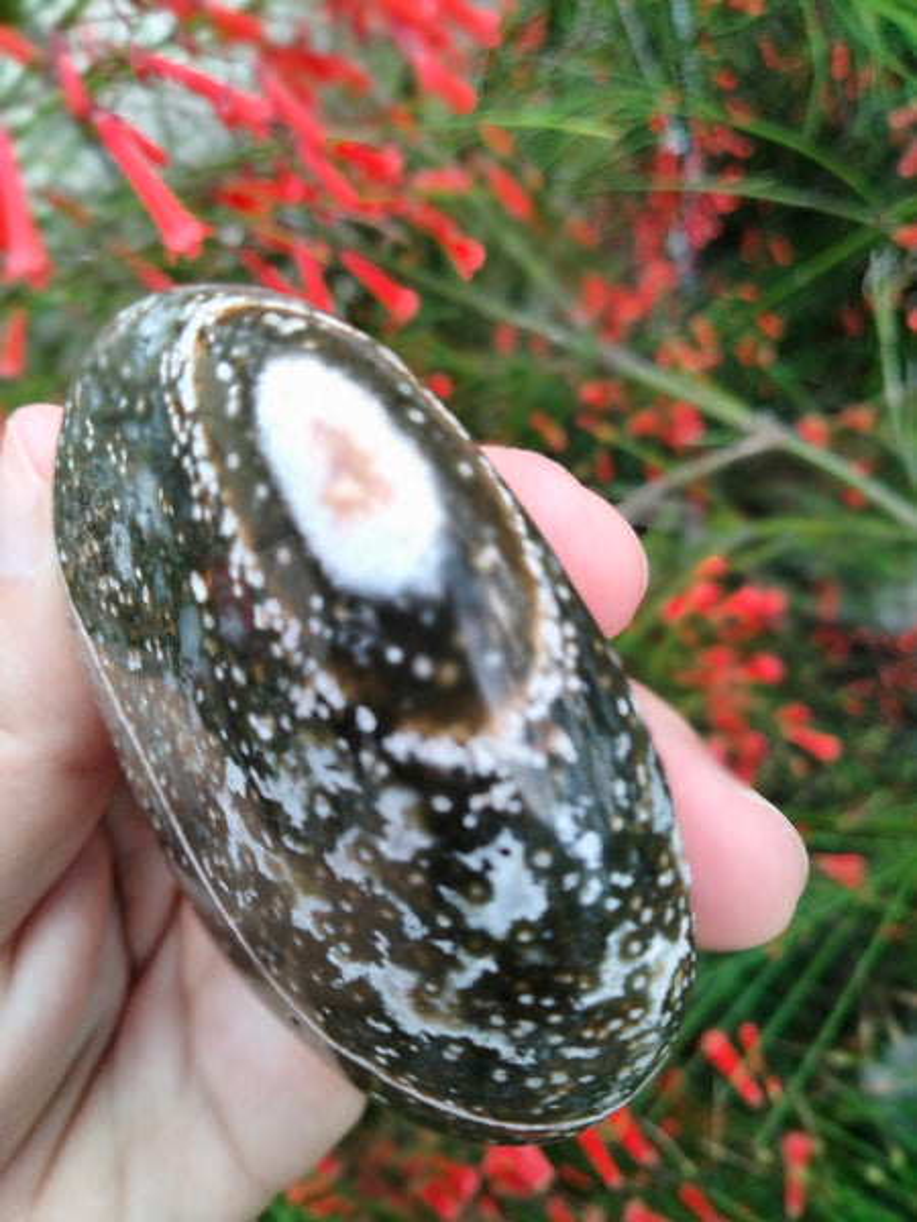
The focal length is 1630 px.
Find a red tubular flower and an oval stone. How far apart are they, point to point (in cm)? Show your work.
Red tubular flower: at (151, 188), depth ~ 18.9 cm
Oval stone: at (367, 713), depth ~ 13.4 cm
Offset across the image ~ 6.4 cm
Depth offset = 18.9 - 13.4 = 5.5 cm
Distance = sqrt(offset across the image**2 + depth offset**2) = sqrt(6.4**2 + 5.5**2) = 8.4 cm
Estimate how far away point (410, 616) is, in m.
0.131
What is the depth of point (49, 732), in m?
0.171
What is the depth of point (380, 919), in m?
0.144
